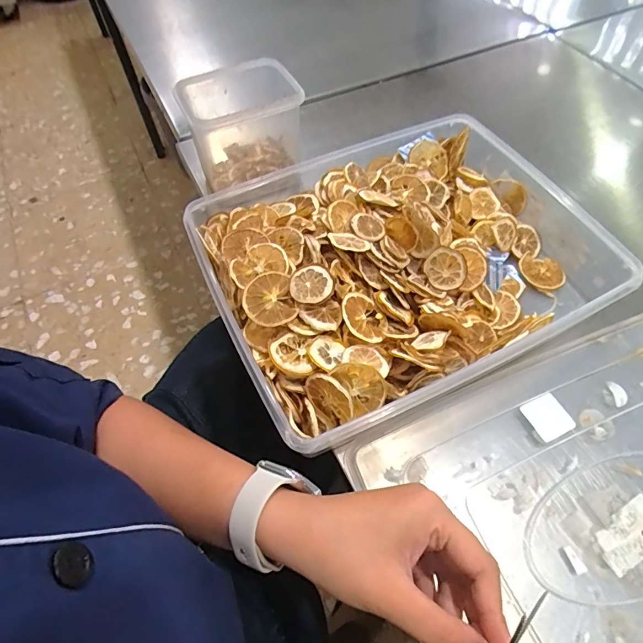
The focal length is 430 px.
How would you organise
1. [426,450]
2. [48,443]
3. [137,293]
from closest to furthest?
1. [48,443]
2. [426,450]
3. [137,293]

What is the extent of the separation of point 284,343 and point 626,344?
0.329 m

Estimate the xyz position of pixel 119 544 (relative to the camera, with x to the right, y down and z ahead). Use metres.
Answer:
(-0.107, 0.118, 0.228)

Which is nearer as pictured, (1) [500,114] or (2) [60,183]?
(1) [500,114]

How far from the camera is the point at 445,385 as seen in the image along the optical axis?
33.8cm

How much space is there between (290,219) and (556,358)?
0.935 feet

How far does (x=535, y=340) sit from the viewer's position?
14.03 inches

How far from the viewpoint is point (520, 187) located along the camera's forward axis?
0.477 meters

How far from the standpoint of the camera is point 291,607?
456mm

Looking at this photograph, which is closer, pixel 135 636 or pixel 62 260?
pixel 135 636

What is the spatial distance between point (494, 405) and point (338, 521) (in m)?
0.204

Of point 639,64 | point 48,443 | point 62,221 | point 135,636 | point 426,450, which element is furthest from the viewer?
point 62,221

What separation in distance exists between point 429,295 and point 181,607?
293 mm

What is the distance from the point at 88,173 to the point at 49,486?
1717 mm

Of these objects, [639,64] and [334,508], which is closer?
[334,508]

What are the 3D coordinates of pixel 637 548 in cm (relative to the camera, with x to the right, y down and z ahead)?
(23.6, 17.0, 32.1)

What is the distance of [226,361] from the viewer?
1.876 feet

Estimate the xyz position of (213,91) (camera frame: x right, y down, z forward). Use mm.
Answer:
(-123, -260, 487)

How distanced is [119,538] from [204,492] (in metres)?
0.060

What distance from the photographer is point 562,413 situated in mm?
377

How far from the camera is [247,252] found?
0.385 meters

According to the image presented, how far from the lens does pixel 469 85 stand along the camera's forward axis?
0.659 meters

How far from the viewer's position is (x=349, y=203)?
41.4 cm
